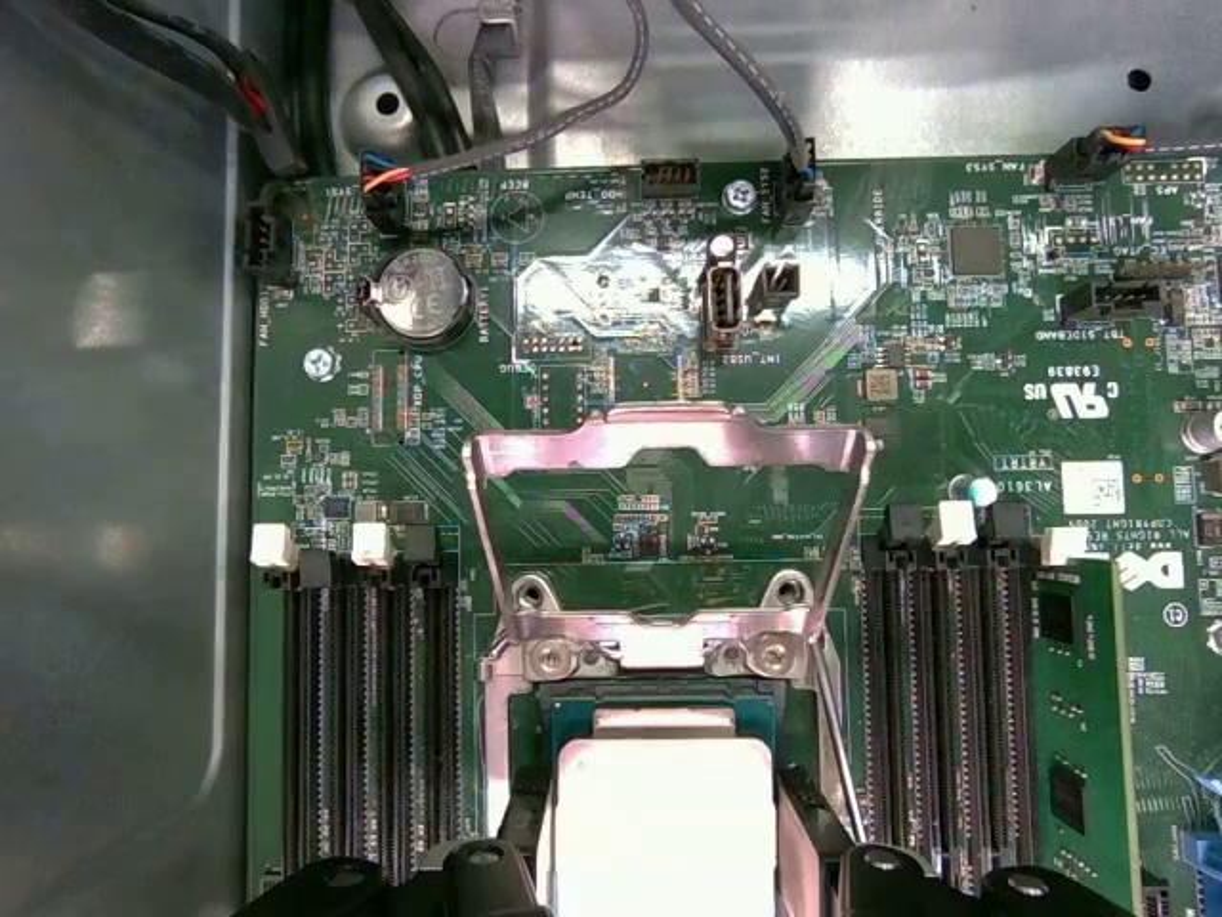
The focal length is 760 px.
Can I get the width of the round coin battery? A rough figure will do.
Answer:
Roughly 0.02 metres.
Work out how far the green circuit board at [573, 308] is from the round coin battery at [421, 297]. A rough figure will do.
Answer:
Roughly 0.03 metres.
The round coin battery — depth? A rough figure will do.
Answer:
Roughly 0.16 metres.
